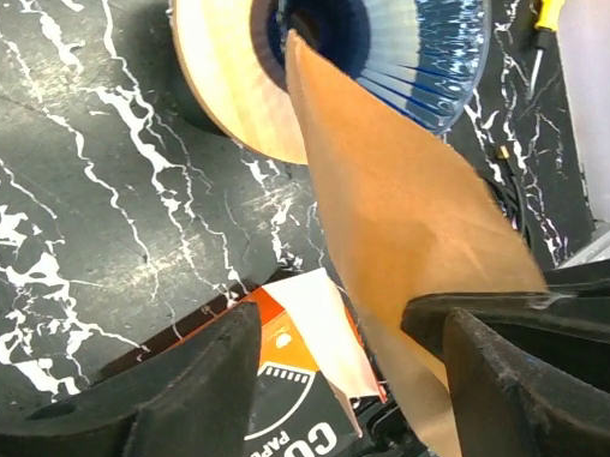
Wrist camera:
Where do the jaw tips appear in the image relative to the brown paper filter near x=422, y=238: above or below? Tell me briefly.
In the image, the jaw tips are below the brown paper filter near x=422, y=238.
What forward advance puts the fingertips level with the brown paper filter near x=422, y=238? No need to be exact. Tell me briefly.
About 10 mm.
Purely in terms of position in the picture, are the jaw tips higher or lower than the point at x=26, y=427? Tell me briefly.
In the picture, the jaw tips appear higher than the point at x=26, y=427.
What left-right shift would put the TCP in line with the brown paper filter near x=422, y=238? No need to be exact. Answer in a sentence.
I'd say 19 mm right.
